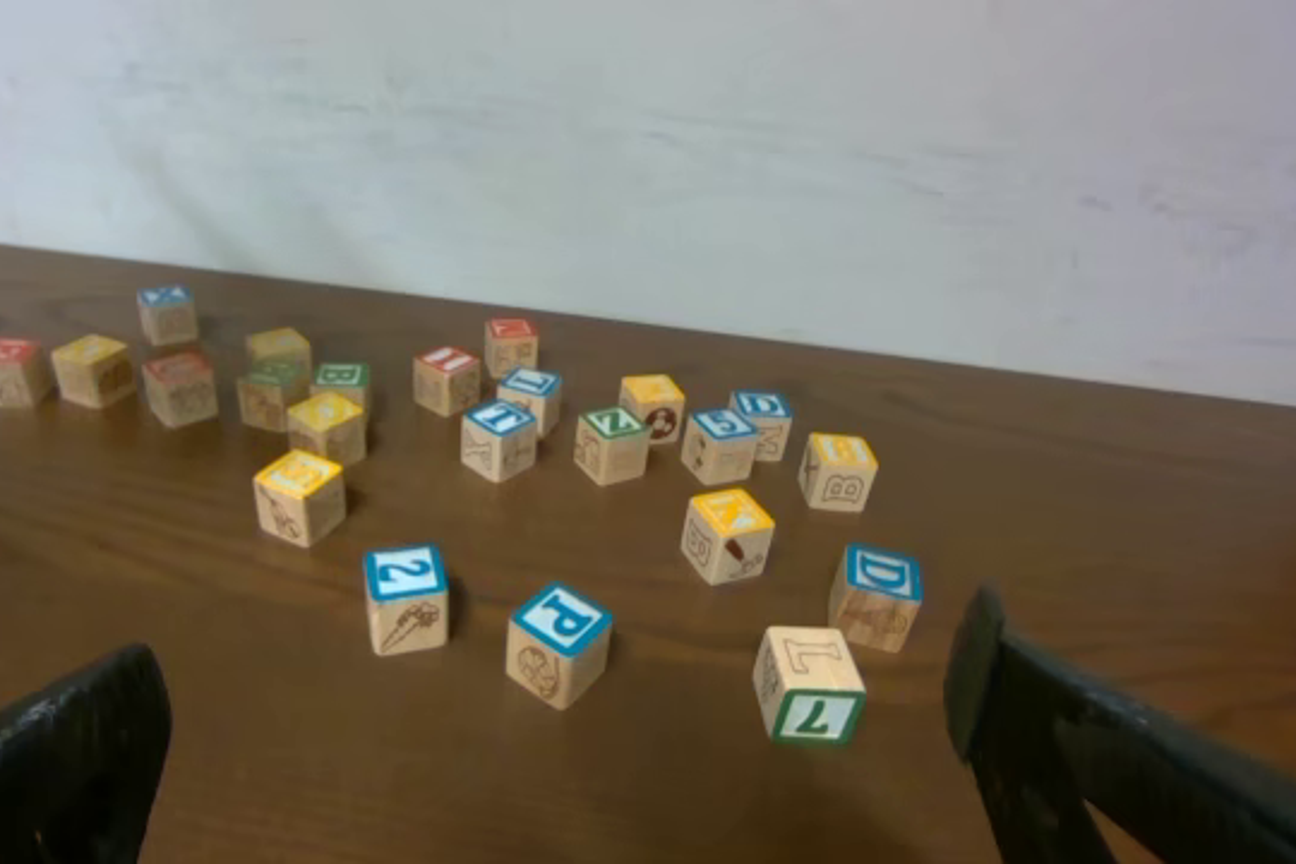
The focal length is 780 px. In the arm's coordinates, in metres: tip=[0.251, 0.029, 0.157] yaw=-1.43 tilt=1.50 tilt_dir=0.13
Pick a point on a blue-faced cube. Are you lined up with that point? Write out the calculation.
Blue-faced cube: at (877, 586)
Spot straight below the gripper: below the picture
Error right in the picture ~ 0.144 m
Error up in the picture ~ 0.188 m
Picture right, in the arm's axes = (cos(yaw), sin(yaw)) = (cos(-1.43), sin(-1.43)) = (0.140, -0.990)
Picture up, in the arm's axes = (-sin(yaw), cos(yaw)) = (0.990, 0.140)
Move = error right * picture right + error up * picture up = 0.144 * (0.140, -0.990) + 0.188 * (0.990, 0.140) = (0.206, -0.116) m
Target = tip + move = (0.251, 0.029) + (0.206, -0.116) = (0.457, -0.087) m
Length of the move = sqrt(0.206**2 + (-0.116)**2) = 0.236 m
Lined up (within 0.02 m)? 0.236 >= 0.02, so no
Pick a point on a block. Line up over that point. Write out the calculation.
Block: at (562, 625)
Spot straight below the gripper: below the picture
Error right in the picture ~ 0.011 m
Error up in the picture ~ 0.155 m
Picture right, in the arm's axes = (cos(yaw), sin(yaw)) = (cos(-1.43), sin(-1.43)) = (0.140, -0.990)
Picture up, in the arm's axes = (-sin(yaw), cos(yaw)) = (0.990, 0.140)
Move = error right * picture right + error up * picture up = 0.011 * (0.140, -0.990) + 0.155 * (0.990, 0.140) = (0.155, 0.011) m
Target = tip + move = (0.251, 0.029) + (0.155, 0.011) = (0.406, 0.040) m
Length of the move = sqrt(0.155**2 + 0.011**2) = 0.155 m
Lined up already (within 0.02 m)? 0.155 >= 0.02, so no
